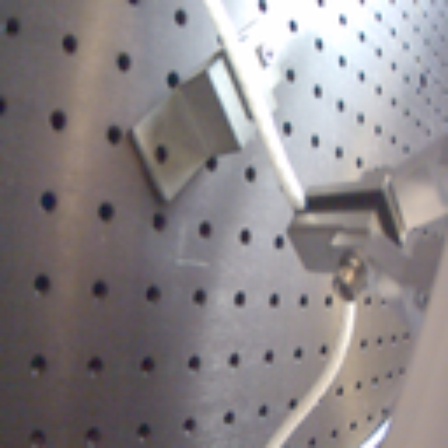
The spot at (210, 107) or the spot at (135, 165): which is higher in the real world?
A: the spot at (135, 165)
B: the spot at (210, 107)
B: the spot at (210, 107)
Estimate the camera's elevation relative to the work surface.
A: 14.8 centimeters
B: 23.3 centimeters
A: 14.8 centimeters
